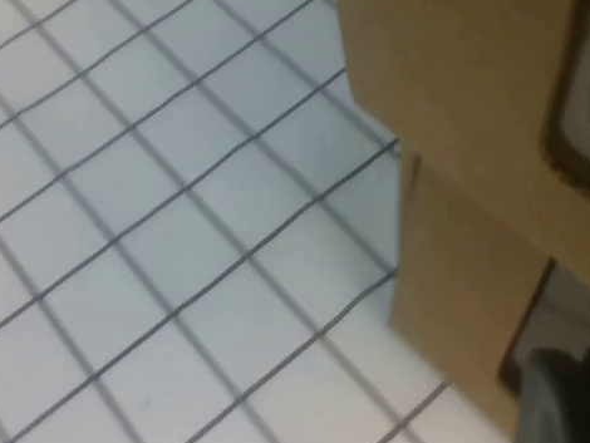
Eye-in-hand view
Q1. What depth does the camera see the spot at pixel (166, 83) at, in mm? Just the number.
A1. 411

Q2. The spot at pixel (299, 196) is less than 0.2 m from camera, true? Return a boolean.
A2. False

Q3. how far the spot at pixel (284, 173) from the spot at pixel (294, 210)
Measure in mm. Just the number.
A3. 22

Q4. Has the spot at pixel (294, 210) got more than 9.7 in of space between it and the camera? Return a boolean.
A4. True

